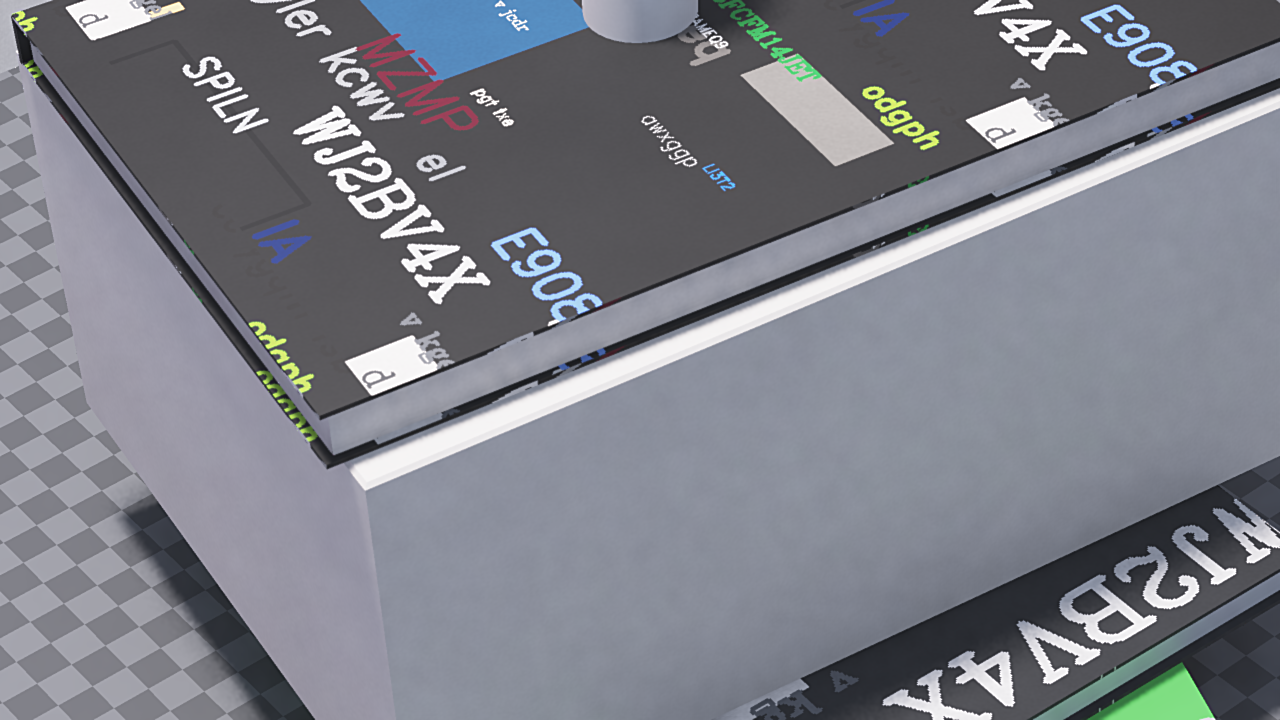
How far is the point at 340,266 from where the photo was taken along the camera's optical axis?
579 millimetres

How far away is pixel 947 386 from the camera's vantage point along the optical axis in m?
0.616

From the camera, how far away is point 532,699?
1.983 ft

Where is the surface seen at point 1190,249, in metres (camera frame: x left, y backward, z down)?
(-0.101, -0.630, -0.020)

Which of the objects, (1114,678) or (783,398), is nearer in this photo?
(783,398)

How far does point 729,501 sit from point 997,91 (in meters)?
0.087

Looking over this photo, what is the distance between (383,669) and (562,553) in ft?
0.119

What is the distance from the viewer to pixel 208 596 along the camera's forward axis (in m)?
0.713

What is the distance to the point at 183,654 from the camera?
0.700 meters

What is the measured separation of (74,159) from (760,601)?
0.153m

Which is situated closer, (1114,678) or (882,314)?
(882,314)

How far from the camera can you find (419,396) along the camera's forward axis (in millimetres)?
561

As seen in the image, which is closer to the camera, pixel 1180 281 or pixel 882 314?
pixel 882 314

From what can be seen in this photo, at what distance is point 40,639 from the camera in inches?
27.79

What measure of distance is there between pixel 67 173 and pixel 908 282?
0.549 ft

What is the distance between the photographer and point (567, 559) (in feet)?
1.932

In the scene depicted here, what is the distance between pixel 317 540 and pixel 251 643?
0.117 meters

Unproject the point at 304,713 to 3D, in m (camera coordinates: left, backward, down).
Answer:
(0.067, -0.686, 0.071)

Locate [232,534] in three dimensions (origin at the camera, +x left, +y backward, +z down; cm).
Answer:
(7.6, -64.3, 3.3)

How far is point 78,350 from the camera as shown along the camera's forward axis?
0.700m
